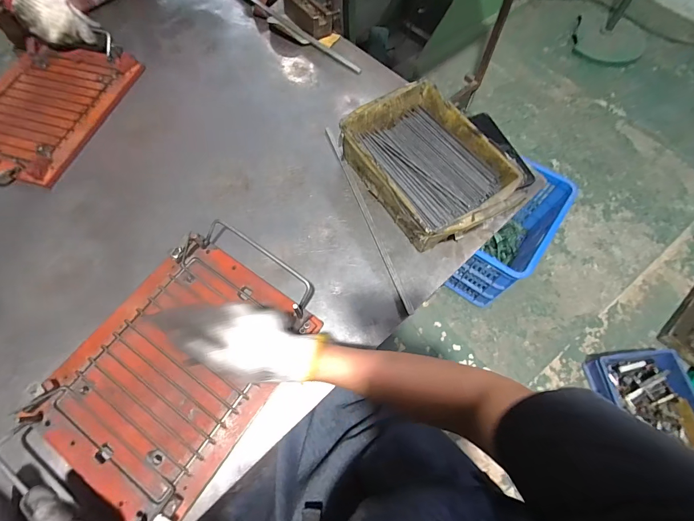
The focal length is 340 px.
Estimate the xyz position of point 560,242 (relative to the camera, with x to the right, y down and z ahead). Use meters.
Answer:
(0.821, -0.069, 1.324)

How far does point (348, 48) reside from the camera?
2.368 ft

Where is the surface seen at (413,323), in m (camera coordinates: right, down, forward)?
(0.228, 0.216, 1.181)

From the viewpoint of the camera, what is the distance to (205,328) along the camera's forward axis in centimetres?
32.9

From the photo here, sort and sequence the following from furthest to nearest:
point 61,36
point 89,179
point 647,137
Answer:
point 647,137 → point 61,36 → point 89,179

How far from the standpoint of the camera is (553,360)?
3.732 feet

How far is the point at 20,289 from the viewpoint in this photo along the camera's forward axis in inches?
19.35

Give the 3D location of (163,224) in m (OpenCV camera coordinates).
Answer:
(-0.287, -0.056, 0.539)

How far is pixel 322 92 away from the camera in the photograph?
2.197ft

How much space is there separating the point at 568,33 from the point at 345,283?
228.6cm

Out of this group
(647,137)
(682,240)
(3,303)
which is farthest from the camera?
(647,137)

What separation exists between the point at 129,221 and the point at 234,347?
33.9cm

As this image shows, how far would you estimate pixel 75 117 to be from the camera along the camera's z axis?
622mm

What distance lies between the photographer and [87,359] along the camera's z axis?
44.8 centimetres

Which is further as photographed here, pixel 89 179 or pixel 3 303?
pixel 89 179

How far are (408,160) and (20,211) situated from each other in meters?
0.619

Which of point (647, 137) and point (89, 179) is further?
point (647, 137)

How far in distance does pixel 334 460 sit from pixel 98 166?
1.988ft

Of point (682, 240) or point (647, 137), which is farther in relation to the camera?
point (647, 137)

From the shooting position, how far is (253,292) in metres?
0.490

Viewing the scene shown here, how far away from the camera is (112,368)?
44.4 cm

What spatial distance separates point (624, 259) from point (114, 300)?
158.4cm

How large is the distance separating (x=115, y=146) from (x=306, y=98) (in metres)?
0.347
